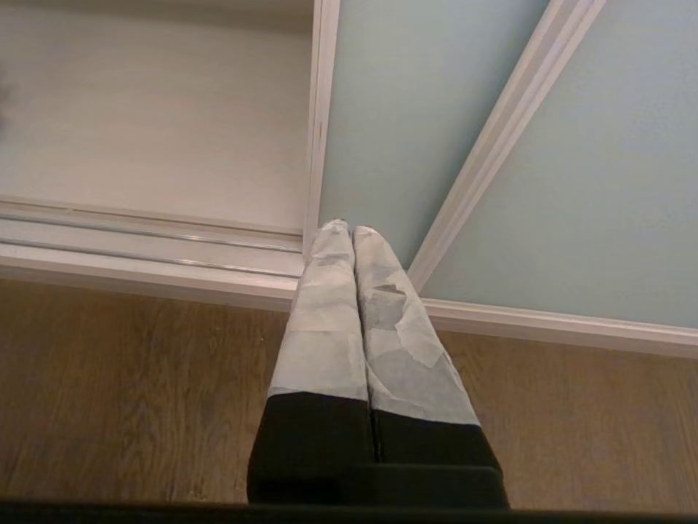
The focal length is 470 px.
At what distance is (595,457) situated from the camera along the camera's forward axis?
29.24 inches

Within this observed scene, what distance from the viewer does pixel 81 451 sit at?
0.639 meters

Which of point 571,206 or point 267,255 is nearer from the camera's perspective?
point 571,206

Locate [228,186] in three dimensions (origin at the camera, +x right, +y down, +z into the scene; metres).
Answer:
(-0.201, -0.125, 0.762)

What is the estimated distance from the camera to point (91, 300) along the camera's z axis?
737 millimetres

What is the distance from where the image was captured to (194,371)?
71.1 cm

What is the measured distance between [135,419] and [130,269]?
0.226m

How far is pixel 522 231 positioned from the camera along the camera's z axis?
0.531 meters

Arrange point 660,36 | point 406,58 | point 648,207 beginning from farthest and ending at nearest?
point 648,207
point 406,58
point 660,36

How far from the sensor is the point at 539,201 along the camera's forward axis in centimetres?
47.9

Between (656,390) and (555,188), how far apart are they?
1.788 feet

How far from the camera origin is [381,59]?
0.380m

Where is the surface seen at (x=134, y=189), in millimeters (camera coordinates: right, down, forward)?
(-354, -119, 737)

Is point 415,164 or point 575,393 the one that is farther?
point 575,393

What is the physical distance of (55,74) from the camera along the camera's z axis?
814 millimetres

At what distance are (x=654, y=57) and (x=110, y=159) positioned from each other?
2.431 ft

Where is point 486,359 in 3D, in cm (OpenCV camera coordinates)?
(22.1, 15.9, 78.5)

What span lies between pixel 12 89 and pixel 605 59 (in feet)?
3.040

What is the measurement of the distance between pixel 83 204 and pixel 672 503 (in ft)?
3.239

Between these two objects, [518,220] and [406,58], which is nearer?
[406,58]

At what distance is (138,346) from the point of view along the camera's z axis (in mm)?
716

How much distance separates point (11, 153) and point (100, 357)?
38.1cm

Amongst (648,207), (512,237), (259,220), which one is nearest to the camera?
(648,207)
